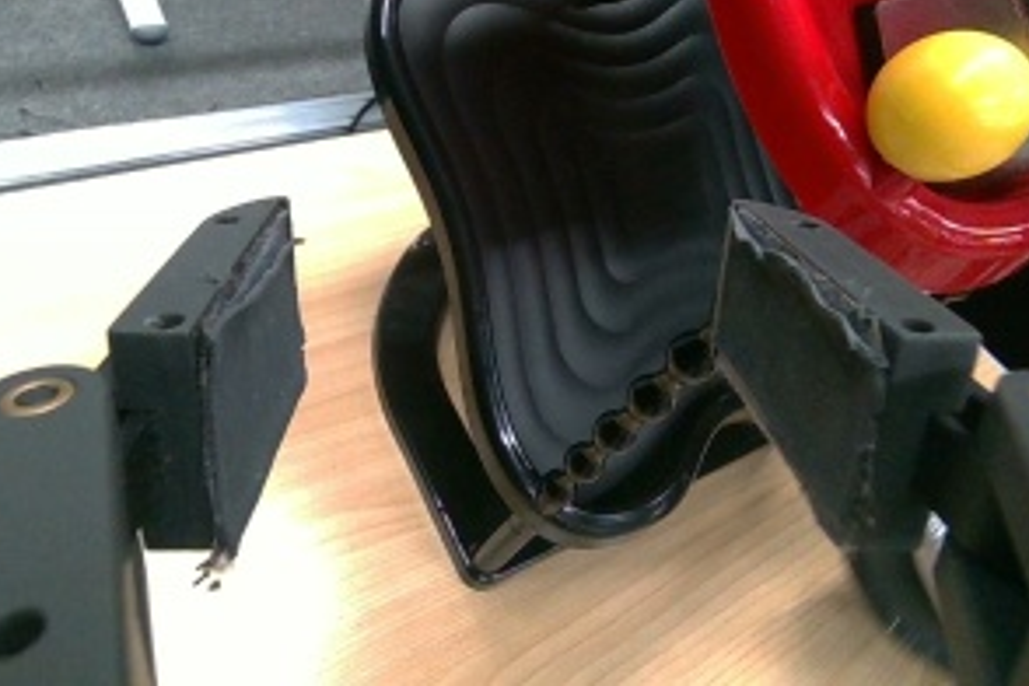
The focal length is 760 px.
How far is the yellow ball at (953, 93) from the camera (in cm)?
15.5
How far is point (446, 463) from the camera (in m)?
0.430
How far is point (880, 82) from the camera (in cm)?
16.4
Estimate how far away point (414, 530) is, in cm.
41.8
